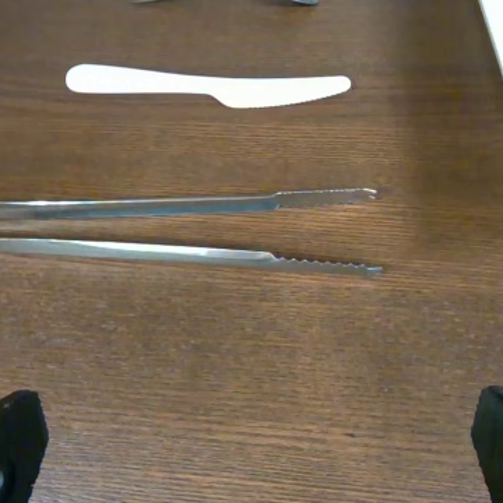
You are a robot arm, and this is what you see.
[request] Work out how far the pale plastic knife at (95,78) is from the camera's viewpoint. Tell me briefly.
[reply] Around 0.286 metres.
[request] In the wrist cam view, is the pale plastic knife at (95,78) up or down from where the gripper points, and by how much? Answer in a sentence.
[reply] It's 0.045 metres up.
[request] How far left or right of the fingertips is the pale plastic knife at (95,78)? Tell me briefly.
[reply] 0.106 metres left.
